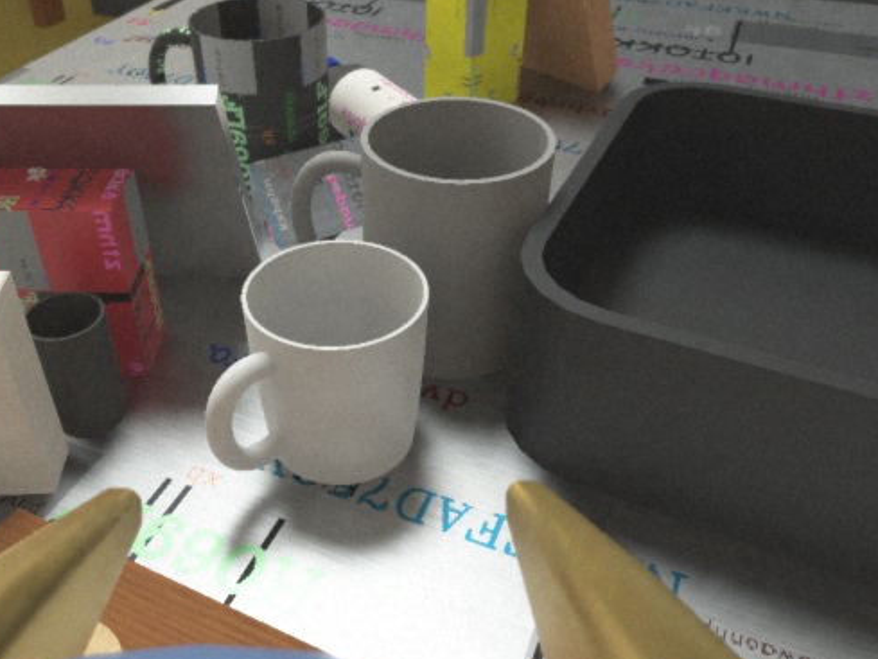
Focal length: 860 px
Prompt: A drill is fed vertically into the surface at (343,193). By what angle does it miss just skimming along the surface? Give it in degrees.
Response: 48

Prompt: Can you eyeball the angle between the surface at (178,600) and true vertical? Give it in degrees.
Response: 90

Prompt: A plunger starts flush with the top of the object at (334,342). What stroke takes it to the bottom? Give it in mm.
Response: 72

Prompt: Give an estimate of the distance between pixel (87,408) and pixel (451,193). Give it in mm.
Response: 176

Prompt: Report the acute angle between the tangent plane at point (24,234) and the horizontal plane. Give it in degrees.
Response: 90

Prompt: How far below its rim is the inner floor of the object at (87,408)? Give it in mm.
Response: 52

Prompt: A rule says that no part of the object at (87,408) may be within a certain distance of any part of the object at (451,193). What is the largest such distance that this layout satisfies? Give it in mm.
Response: 100

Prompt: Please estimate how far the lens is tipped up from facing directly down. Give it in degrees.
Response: 52

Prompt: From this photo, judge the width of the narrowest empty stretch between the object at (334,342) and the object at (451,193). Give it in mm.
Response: 13

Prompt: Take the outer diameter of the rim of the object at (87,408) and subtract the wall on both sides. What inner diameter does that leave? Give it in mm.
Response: 30

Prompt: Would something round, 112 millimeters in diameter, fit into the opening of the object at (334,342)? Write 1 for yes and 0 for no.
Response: 0

